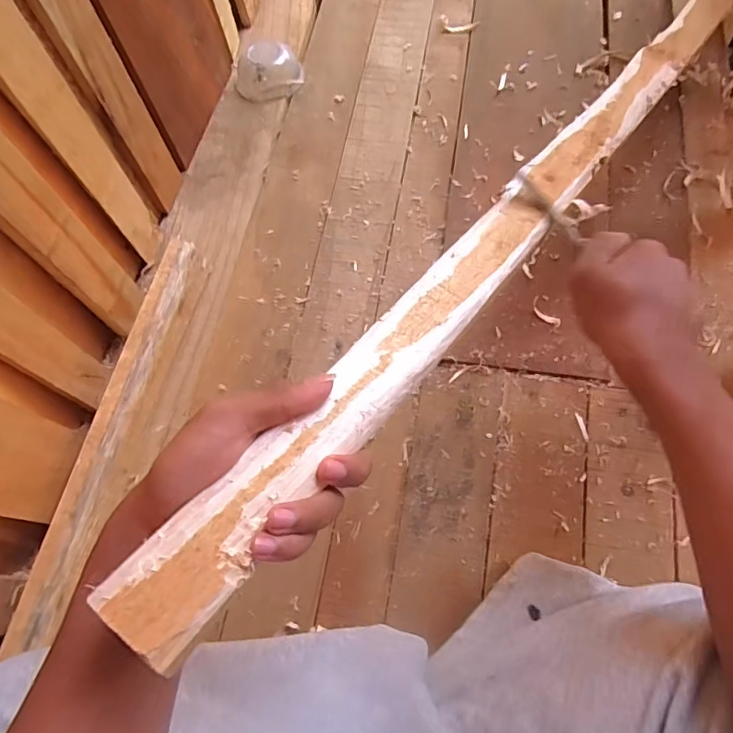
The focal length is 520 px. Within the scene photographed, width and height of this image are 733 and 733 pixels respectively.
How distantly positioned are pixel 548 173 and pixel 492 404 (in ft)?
0.79

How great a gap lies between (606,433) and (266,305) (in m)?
0.41

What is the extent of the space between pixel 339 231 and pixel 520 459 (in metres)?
0.35

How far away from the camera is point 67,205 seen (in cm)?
49.7

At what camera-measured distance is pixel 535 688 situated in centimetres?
36.7

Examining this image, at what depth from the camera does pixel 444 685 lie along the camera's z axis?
15.93 inches

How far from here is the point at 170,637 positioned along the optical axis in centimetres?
22.6

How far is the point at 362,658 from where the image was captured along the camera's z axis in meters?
0.39

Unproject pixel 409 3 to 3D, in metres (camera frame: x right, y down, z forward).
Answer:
(0.067, -0.574, 0.826)

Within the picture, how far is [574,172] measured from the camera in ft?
1.46

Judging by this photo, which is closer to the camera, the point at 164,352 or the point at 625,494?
the point at 625,494

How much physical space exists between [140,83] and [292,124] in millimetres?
210

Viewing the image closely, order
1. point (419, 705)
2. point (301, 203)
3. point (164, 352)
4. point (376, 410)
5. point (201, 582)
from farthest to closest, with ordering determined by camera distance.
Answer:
point (301, 203) > point (164, 352) > point (419, 705) > point (376, 410) > point (201, 582)

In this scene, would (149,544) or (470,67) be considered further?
(470,67)

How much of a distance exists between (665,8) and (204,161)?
721mm

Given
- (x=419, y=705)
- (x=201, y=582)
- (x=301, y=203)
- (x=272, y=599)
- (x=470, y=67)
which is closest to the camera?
(x=201, y=582)

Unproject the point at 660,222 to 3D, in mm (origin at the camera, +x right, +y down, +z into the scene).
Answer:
(355, -174, 631)

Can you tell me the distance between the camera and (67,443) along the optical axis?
1.672 ft

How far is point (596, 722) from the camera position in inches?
12.80

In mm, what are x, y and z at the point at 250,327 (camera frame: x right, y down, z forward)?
(-137, -46, 618)

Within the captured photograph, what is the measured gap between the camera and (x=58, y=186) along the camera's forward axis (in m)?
0.49

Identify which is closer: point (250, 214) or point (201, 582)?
point (201, 582)

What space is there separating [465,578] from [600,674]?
0.17 m
